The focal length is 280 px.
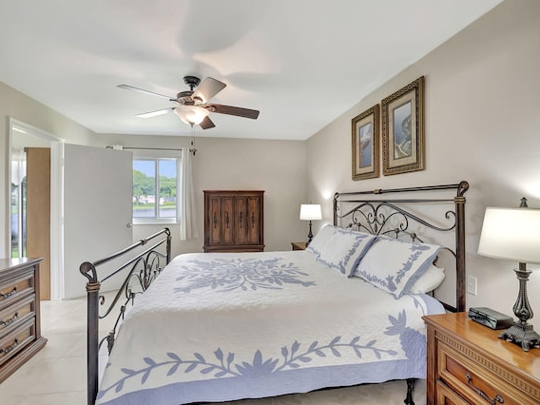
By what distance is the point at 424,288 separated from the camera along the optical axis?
186 cm

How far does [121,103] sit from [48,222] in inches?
74.9

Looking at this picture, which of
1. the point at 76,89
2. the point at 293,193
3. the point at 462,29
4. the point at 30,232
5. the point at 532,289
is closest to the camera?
the point at 532,289

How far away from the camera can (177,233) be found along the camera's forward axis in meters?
4.84

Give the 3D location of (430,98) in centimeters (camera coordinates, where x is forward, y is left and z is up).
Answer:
(217, -122, 79)

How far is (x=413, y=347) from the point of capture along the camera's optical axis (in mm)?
1752

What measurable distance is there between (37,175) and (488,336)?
4776mm

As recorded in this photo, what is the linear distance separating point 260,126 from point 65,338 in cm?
348

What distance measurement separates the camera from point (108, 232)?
3.98m

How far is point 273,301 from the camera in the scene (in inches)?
68.7

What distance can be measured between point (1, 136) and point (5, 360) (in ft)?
6.51

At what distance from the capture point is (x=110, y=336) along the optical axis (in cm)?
186

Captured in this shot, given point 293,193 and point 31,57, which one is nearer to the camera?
point 31,57

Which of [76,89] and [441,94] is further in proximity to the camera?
[76,89]

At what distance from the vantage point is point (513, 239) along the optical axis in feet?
4.15

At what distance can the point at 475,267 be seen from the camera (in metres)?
1.80

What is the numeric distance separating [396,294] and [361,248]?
0.55 metres

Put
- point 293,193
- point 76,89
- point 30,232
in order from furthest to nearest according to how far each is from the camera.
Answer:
point 293,193, point 30,232, point 76,89

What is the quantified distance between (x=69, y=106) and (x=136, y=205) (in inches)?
76.7

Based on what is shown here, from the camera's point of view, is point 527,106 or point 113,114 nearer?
point 527,106

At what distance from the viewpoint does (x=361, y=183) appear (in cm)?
319

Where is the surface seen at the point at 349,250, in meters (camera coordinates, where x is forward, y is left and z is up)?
(2.42, -0.68, -0.41)

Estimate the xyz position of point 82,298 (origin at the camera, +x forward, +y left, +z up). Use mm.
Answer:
(3727, 2538, -1291)
